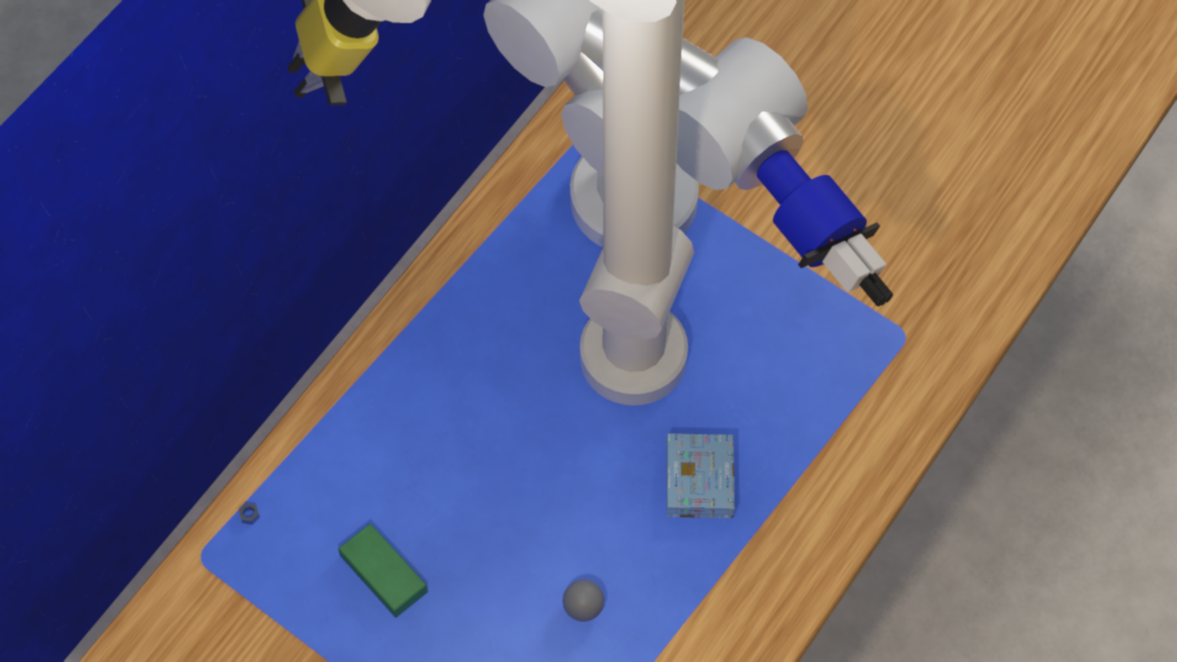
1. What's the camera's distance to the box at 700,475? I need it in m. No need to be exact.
It's roughly 2.3 m from the lens.
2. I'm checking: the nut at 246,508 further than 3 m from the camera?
nope
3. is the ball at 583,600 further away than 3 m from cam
nope
